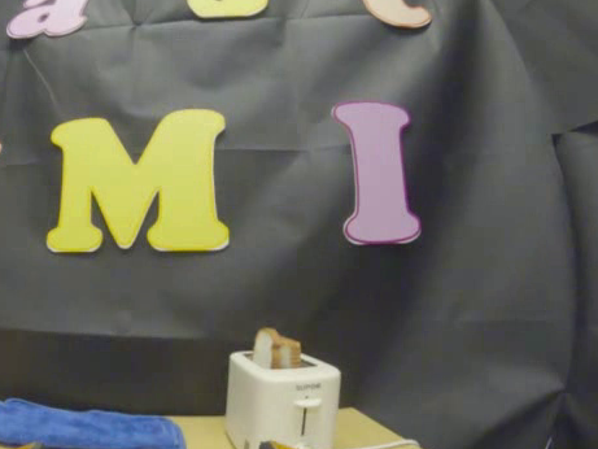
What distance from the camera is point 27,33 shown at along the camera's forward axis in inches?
31.08

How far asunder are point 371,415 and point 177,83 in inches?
34.09

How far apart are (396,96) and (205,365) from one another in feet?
2.347

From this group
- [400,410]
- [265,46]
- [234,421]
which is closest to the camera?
[234,421]

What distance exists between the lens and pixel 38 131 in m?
0.731

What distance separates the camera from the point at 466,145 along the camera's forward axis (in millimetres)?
825

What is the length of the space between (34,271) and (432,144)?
0.840 metres

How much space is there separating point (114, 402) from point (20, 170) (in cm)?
57.9

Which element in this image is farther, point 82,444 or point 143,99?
point 143,99

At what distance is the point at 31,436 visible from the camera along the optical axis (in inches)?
17.11

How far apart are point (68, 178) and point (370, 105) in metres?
0.626

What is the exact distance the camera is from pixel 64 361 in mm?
631

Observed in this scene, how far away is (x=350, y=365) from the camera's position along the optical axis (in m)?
0.754

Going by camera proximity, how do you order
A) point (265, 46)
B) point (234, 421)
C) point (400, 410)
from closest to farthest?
point (234, 421)
point (400, 410)
point (265, 46)

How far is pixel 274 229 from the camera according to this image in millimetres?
749

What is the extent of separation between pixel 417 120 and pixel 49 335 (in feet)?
2.852

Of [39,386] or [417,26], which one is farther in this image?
[417,26]

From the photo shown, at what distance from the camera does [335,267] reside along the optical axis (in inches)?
29.64

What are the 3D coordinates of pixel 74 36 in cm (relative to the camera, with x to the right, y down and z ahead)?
(-48.6, -54.0, 79.8)

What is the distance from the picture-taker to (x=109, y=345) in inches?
25.90

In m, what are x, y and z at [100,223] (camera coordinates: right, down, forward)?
(-0.371, -0.006, 0.714)

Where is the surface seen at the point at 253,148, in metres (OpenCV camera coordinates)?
(-0.081, -0.165, 0.781)
